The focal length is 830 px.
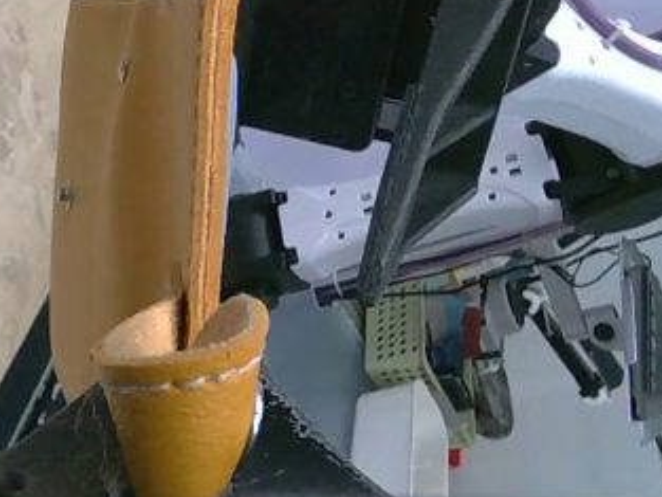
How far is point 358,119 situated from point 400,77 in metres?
0.017

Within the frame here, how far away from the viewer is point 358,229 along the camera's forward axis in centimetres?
60.1

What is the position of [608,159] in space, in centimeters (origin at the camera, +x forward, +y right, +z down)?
(54.8, 17.8, -5.8)

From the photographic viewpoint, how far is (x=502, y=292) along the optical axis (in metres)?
1.627

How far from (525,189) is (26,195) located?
14.08 inches

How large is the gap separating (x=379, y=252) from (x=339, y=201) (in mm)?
439

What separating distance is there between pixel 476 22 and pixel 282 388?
28.02 inches

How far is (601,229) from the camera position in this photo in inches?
22.65

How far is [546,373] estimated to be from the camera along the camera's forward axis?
131.97 inches

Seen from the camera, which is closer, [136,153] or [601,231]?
[136,153]

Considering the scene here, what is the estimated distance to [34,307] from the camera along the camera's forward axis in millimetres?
571

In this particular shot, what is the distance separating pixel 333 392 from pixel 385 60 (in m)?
0.793

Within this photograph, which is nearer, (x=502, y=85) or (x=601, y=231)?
(x=502, y=85)

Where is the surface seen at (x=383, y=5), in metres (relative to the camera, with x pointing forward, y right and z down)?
(0.216, 0.014, -0.064)

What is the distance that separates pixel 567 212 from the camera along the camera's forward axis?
567mm

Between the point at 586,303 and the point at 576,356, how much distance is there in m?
0.588

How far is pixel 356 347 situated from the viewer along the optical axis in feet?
3.573

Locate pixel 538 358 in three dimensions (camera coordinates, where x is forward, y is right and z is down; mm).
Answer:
(3408, 814, 430)

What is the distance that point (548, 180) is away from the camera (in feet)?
1.869

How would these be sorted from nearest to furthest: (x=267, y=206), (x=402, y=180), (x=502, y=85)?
(x=402, y=180) → (x=502, y=85) → (x=267, y=206)

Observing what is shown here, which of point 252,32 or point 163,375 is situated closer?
point 163,375

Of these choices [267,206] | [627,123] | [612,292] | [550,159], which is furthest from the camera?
[612,292]

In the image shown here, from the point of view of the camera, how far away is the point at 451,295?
4.166 feet
